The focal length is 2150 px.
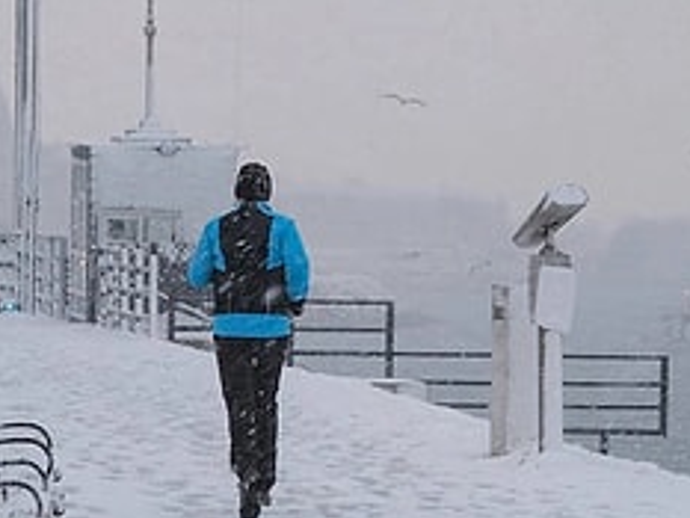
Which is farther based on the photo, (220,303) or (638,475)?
(638,475)

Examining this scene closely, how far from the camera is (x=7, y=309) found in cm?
4592

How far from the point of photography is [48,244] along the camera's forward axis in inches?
1885

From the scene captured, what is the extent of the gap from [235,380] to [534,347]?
420cm

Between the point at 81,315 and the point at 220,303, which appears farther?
the point at 81,315

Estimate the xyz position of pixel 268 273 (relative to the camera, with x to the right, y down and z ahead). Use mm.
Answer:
(-442, 85, 12312)

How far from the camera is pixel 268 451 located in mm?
12660

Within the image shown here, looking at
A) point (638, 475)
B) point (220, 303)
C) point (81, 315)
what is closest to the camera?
point (220, 303)

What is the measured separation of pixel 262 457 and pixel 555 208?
3990 mm

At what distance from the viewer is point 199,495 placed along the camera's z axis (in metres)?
13.9

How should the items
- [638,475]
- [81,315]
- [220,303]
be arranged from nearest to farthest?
1. [220,303]
2. [638,475]
3. [81,315]

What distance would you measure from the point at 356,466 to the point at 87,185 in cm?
3565

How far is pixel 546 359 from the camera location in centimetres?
1642

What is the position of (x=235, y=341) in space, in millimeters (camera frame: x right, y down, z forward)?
(-635, 480, 12416)

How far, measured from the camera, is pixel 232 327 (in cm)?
1230

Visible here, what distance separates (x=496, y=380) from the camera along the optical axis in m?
16.2

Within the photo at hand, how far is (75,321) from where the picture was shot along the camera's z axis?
41490 mm

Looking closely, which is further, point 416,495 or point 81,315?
point 81,315

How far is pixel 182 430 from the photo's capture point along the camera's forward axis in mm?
18441

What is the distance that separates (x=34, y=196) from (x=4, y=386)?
845 inches

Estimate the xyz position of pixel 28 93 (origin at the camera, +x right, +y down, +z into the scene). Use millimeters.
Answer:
(-6740, -3526, 45677)

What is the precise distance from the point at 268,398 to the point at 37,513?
9.51ft

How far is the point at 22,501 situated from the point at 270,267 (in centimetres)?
272
